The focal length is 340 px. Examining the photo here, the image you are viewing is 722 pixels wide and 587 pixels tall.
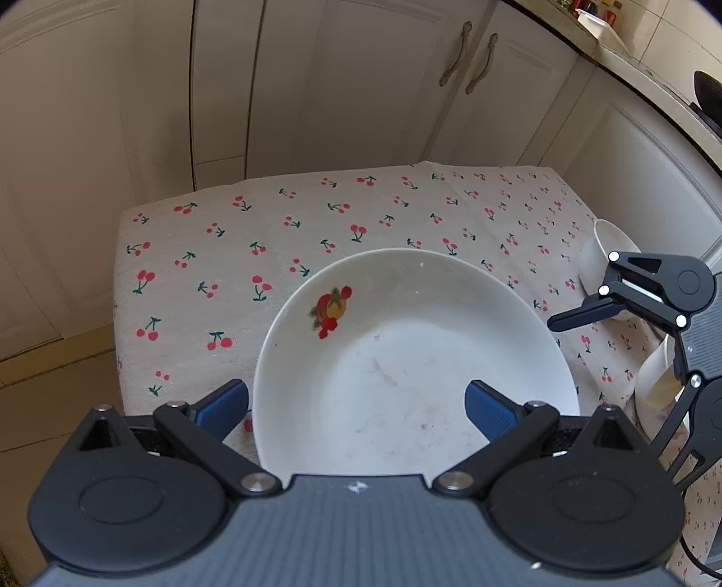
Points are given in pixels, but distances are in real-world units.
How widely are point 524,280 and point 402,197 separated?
0.12 metres

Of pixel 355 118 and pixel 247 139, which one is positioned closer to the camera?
pixel 247 139

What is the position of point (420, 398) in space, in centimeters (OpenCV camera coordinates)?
(3.5, 5.2, 17.9)

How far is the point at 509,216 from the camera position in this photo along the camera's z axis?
309 mm

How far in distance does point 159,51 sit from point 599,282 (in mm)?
531

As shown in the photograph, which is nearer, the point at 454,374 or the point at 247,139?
the point at 454,374

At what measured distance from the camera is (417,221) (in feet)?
0.86

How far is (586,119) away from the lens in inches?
23.58

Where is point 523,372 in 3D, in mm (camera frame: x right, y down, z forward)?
(104, 43, 190)

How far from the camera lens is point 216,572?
0.03 meters

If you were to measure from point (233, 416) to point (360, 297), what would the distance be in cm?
9.7

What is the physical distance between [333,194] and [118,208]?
1.248 ft

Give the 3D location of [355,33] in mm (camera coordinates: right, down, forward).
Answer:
(-2, -381, 362)

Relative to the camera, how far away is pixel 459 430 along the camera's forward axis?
17.3 cm

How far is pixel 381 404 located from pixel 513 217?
248 millimetres

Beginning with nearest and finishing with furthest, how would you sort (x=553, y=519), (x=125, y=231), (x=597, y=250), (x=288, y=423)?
(x=553, y=519) < (x=288, y=423) < (x=125, y=231) < (x=597, y=250)

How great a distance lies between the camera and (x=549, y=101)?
647mm

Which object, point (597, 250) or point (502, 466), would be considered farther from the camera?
point (597, 250)

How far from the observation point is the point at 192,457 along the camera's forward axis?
0.07 meters

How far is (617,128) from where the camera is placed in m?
0.54

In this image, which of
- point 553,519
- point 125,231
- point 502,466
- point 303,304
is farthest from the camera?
point 125,231

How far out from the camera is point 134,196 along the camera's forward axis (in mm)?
406

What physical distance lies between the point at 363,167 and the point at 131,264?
1.687 ft
